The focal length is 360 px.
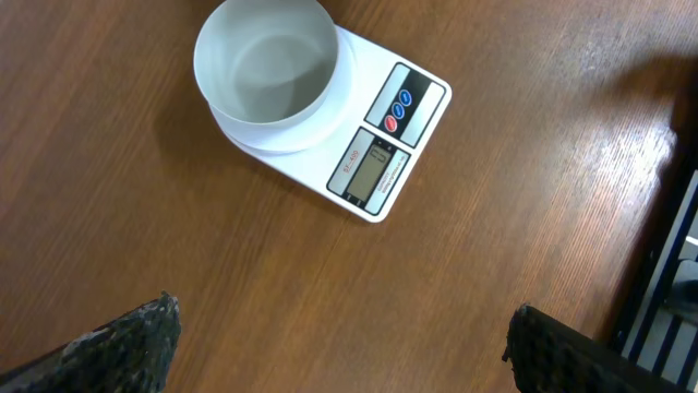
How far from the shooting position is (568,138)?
340mm

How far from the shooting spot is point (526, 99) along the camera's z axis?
13.70 inches

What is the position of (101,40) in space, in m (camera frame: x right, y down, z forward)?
(-0.279, -0.176, 0.395)

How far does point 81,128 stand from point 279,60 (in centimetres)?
24.0

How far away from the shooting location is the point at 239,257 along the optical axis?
1.146 feet

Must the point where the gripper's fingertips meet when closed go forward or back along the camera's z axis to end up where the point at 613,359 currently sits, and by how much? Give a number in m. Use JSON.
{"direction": "back", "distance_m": 0.029}

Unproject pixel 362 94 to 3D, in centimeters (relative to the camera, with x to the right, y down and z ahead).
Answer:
(1.2, -9.8, 33.7)

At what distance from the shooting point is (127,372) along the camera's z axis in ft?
0.249

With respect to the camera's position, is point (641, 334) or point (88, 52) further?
point (88, 52)

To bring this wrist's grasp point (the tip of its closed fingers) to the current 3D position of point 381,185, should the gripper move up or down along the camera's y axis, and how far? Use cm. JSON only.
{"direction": "up", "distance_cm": 4.5}

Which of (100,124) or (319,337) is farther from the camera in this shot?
(100,124)

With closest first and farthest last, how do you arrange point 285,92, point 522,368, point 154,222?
point 522,368 < point 285,92 < point 154,222

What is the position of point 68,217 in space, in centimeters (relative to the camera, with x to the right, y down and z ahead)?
(-29.7, 2.2, 37.0)

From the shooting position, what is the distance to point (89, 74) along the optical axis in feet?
1.281

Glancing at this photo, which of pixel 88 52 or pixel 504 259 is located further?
pixel 88 52

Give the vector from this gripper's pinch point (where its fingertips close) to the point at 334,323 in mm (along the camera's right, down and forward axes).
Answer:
(-14, 86, 239)

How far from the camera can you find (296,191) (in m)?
0.354

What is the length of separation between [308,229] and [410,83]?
17.2cm

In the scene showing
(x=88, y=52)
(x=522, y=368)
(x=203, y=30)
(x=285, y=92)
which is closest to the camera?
(x=522, y=368)

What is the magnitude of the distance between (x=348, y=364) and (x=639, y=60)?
0.407m

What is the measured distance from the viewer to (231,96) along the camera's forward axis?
0.320 metres

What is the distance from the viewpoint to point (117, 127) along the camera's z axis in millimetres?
379

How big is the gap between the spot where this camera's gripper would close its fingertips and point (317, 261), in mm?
251

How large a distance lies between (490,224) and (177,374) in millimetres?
334

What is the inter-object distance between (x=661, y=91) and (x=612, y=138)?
6.7 cm

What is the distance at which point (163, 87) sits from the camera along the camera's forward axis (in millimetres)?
381

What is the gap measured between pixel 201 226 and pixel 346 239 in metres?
0.148
